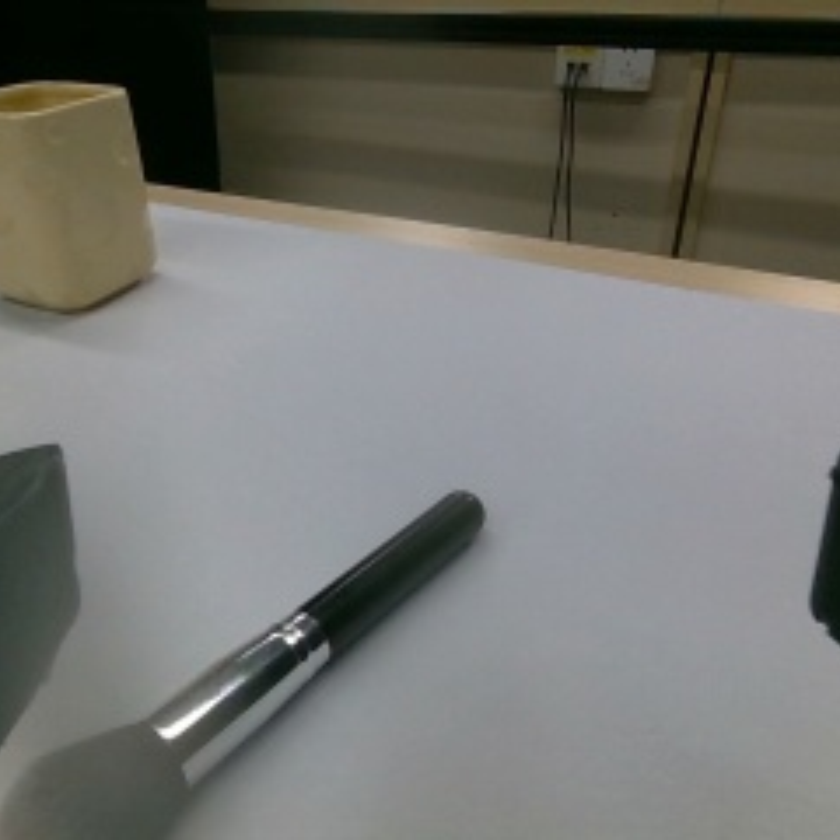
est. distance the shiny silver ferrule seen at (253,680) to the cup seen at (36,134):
12.0 inches.
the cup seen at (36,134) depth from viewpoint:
14.6 inches.
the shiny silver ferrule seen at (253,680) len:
1.9 inches.
